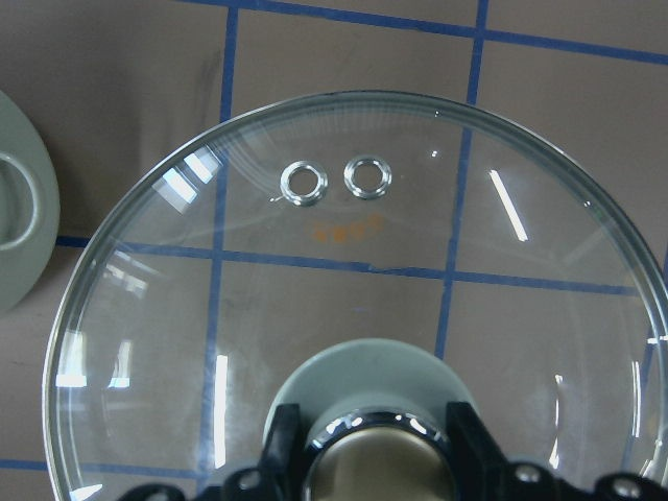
The camera sees point 249,270 at a depth of 427 millimetres.
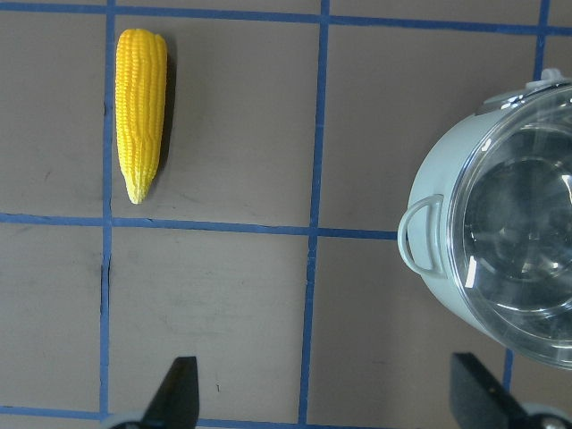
The camera sees point 96,332 at a depth of 492 millimetres.
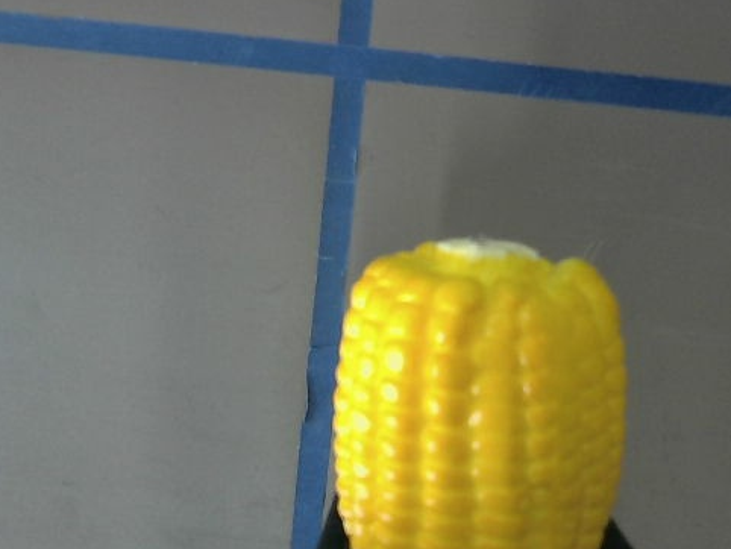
The camera sees point 223,431 at a depth of 240 millimetres.
